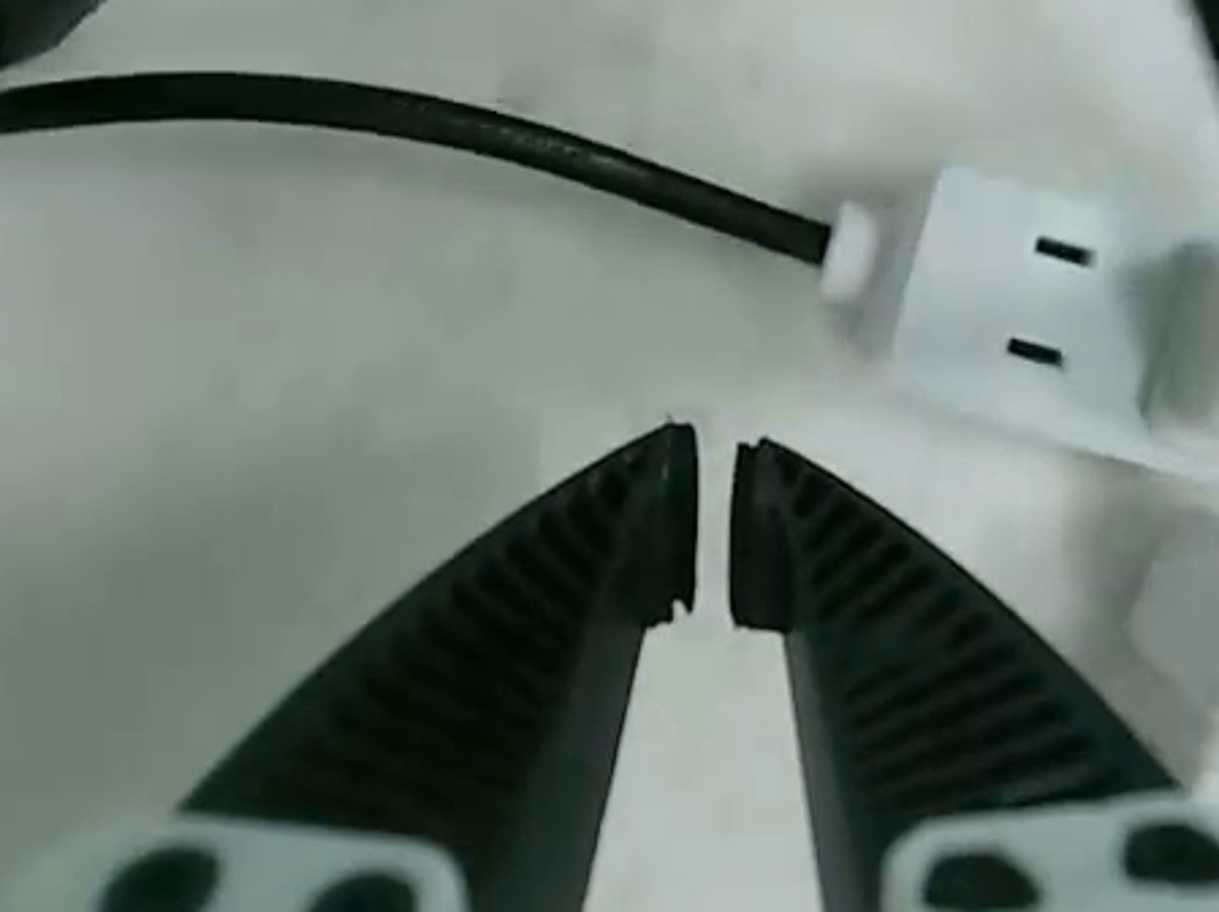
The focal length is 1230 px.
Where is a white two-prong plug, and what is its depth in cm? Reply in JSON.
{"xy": [1038, 313], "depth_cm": 15.1}
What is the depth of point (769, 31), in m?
0.163
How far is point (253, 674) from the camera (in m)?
0.160
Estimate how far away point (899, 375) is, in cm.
15.2
